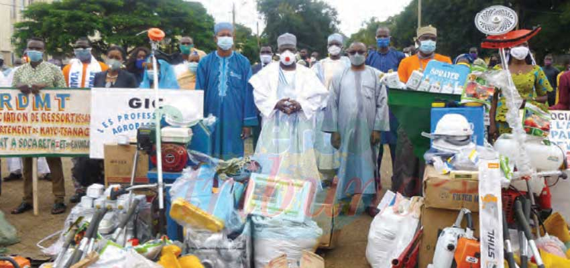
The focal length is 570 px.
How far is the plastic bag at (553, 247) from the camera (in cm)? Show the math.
Endpoints: (535, 240), (566, 249)
True span ≈ 23.0 cm
Span in pixels = √((566 − 535)² + (249 − 240)²) = 32 px
Depth = focal length × true span ÷ span in pixels = 570 × 23.0 ÷ 32 = 409.7 cm
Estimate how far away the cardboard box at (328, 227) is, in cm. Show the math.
Endpoints: (325, 203), (327, 248)
True span ≈ 40.0 cm
Span in pixels = √((327 − 325)² + (248 − 203)²) = 45 px
Depth = focal length × true span ÷ span in pixels = 570 × 40.0 ÷ 45 = 506.7 cm
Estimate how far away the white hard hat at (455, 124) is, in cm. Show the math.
Endpoints: (435, 125), (472, 127)
True span ≈ 29.1 cm
Span in pixels = √((472 − 435)² + (127 − 125)²) = 37 px
Depth = focal length × true span ÷ span in pixels = 570 × 29.1 ÷ 37 = 448.3 cm
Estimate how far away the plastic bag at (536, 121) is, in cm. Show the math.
Endpoints: (535, 105), (535, 136)
True span ≈ 25.6 cm
Span in pixels = 136 − 105 = 31 px
Depth = focal length × true span ÷ span in pixels = 570 × 25.6 ÷ 31 = 470.7 cm
